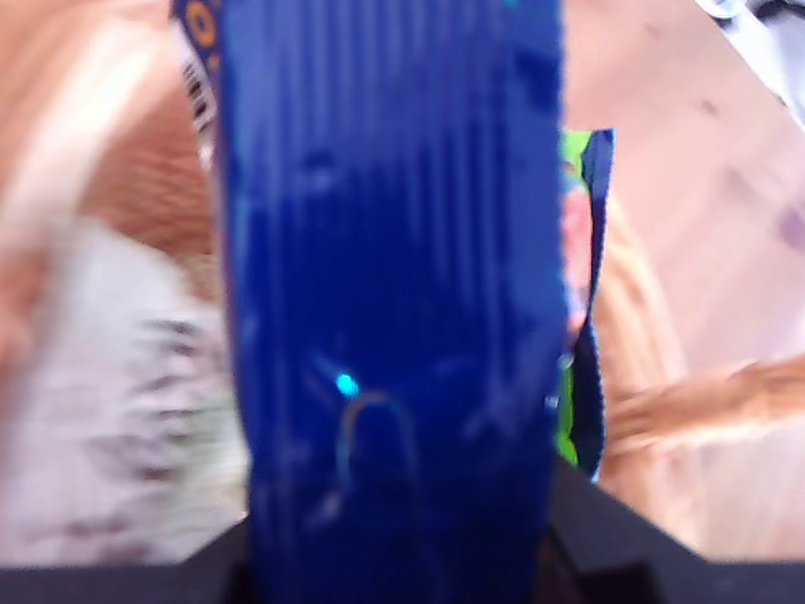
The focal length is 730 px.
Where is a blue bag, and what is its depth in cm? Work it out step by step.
Position in the image: (392, 238)
Endpoints: (225, 257), (562, 251)
Size in the image = √((562 − 225)² + (257 − 251)²) = 337 px
Actual size ≈ 3.0 cm
Depth = focal length × actual size ÷ size in the image = 730 × 3.0 ÷ 337 = 6.5 cm
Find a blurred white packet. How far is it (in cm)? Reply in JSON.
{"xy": [107, 415], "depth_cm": 16.7}
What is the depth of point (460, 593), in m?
0.072
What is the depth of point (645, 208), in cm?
40.1
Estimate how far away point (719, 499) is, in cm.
34.4
